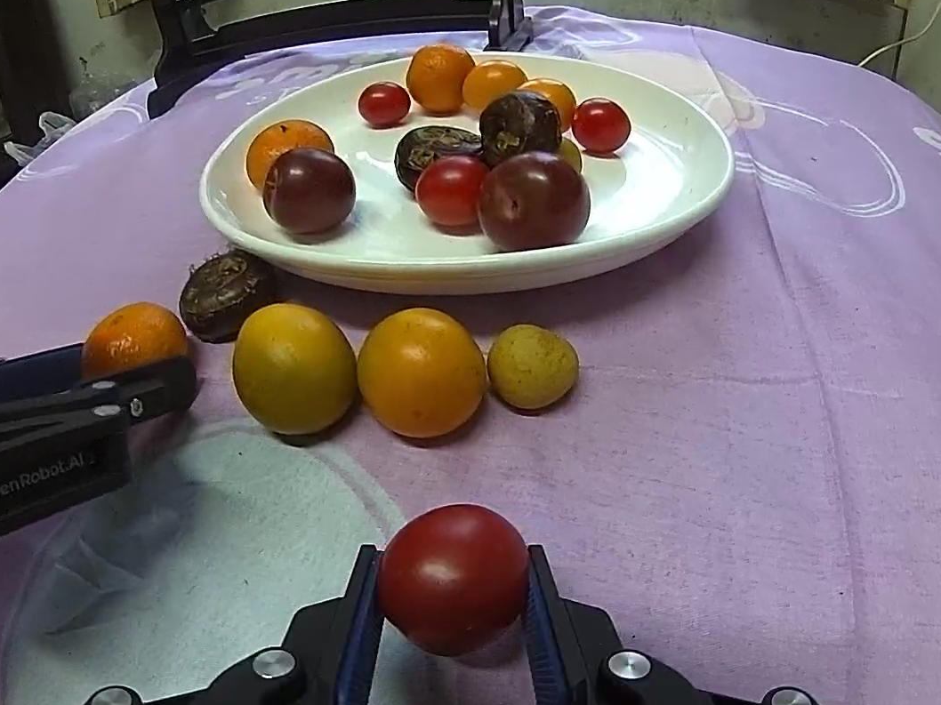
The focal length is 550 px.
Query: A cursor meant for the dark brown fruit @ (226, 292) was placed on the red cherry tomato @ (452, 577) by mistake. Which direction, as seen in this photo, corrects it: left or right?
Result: left
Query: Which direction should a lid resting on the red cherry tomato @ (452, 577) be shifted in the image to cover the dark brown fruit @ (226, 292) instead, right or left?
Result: left
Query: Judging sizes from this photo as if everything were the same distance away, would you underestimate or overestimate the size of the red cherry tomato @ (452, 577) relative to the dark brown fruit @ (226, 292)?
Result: overestimate
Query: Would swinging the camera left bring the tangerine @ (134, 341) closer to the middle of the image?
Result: yes
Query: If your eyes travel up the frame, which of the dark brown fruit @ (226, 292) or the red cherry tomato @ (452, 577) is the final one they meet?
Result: the dark brown fruit
